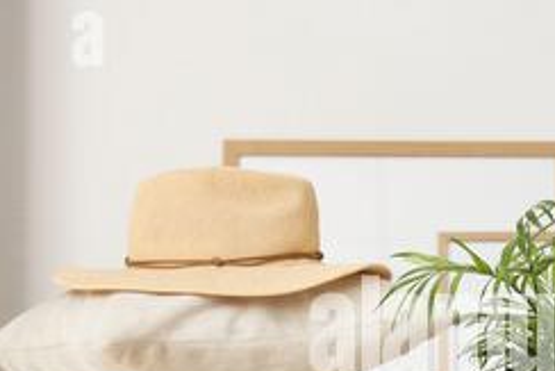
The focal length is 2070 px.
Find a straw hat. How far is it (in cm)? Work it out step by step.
Position in the image: (221, 240)
Edge pixels: (55, 276), (385, 267)
Apparent size = sqrt((385 - 55)^2 + (276 - 267)^2) = 330 px
Real size: about 29.1 cm
Depth = focal length * real size / apparent size = 2070 * 29.1 / 330 = 182.5 cm
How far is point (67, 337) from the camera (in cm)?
173.7
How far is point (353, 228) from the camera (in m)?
2.23
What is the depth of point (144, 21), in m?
2.26
